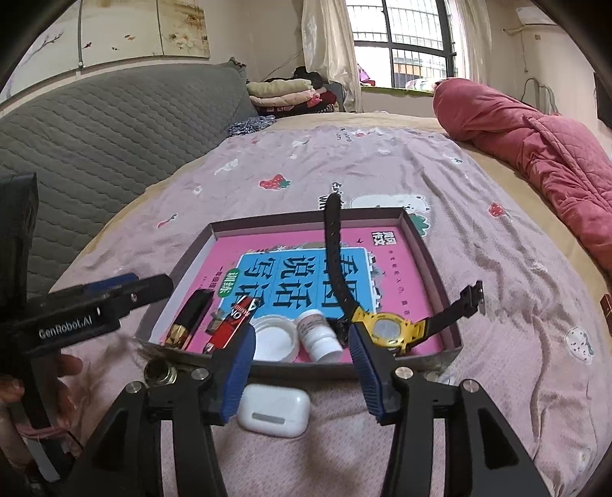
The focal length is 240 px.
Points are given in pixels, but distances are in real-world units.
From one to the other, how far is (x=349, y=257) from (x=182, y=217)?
362 mm

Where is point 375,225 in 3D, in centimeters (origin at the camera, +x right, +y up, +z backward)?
(10.5, 6.1, -32.8)

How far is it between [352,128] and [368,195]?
62.6 cm

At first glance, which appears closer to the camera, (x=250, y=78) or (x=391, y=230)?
(x=391, y=230)

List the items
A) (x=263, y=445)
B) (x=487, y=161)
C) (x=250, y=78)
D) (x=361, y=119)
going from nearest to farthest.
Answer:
(x=263, y=445), (x=487, y=161), (x=361, y=119), (x=250, y=78)

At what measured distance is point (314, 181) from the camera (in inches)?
19.15

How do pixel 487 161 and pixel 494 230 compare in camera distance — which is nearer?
pixel 494 230

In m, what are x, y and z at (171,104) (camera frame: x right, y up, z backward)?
(-0.601, 0.738, -0.745)

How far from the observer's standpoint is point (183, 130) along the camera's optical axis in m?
0.845

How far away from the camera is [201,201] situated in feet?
1.616

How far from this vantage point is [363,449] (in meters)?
0.135

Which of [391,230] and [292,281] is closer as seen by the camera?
[292,281]

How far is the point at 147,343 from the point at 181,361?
4.0cm

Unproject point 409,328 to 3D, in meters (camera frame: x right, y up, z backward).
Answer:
(0.087, -0.050, -0.176)

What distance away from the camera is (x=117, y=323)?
93 mm

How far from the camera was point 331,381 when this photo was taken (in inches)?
6.98

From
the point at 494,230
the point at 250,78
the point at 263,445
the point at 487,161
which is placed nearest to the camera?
the point at 263,445

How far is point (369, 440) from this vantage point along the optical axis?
0.460 feet

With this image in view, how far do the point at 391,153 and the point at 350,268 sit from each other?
1.519ft

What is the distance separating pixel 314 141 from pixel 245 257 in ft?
1.882

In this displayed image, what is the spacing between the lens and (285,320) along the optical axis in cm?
20.6

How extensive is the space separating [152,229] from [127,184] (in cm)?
38.8

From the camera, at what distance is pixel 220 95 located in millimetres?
1097
